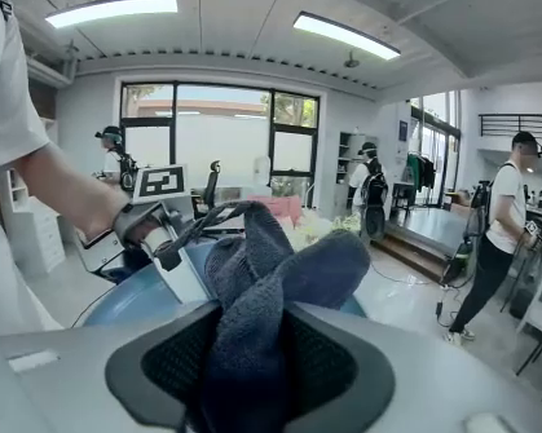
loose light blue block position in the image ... No loose light blue block in this image
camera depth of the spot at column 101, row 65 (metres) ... 1.88
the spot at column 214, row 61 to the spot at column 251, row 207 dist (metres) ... 3.43
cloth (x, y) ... column 258, row 336
